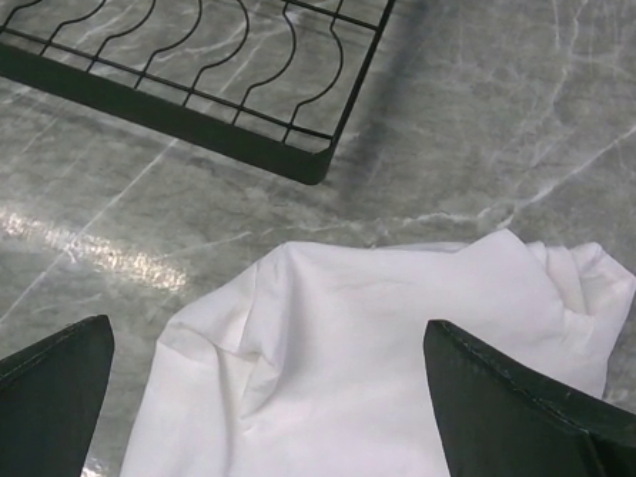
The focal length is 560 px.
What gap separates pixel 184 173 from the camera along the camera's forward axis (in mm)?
385

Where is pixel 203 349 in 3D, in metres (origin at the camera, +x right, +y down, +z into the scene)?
(-0.072, 0.069, 0.343)

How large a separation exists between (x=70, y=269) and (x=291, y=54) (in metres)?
0.219

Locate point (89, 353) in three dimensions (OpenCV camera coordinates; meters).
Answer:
(-0.054, 0.027, 0.129)

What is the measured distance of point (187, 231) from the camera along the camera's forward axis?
0.374 meters

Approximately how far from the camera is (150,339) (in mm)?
353

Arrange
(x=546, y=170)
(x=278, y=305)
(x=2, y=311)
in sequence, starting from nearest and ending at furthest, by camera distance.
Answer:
(x=278, y=305) → (x=2, y=311) → (x=546, y=170)

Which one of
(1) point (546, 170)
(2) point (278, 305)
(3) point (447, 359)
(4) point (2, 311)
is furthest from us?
(1) point (546, 170)

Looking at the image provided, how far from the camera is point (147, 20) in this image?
0.414 metres

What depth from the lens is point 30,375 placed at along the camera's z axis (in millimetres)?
100

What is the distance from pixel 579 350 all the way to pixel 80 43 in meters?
0.395

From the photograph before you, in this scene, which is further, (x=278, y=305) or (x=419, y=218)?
(x=419, y=218)

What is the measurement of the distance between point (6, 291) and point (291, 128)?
216mm

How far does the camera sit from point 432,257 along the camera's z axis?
0.330m

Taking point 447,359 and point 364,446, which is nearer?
point 447,359

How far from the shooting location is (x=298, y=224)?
0.382 m

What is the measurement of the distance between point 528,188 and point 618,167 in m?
0.069

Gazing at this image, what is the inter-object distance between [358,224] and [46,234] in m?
0.211

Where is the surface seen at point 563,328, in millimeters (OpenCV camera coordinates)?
(143, 53, 332)

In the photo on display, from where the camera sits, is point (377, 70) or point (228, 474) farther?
point (377, 70)

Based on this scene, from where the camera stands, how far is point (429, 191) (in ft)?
1.298

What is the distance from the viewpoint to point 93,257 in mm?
365

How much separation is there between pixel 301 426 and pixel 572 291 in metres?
0.181
